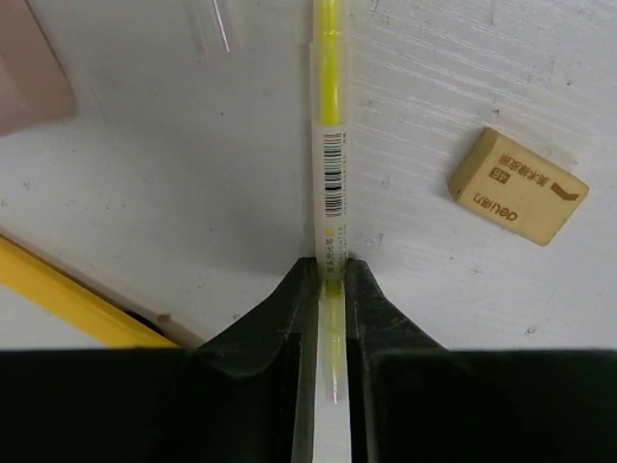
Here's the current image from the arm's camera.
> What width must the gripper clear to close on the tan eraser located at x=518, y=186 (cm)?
roughly 2.2 cm
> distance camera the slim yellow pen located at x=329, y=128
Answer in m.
roughly 0.125 m
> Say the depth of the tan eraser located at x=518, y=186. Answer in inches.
roughly 5.0 in
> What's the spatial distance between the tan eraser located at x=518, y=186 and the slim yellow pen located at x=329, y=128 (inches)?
roughly 2.2 in
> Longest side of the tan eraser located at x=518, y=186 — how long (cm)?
roughly 3.5 cm
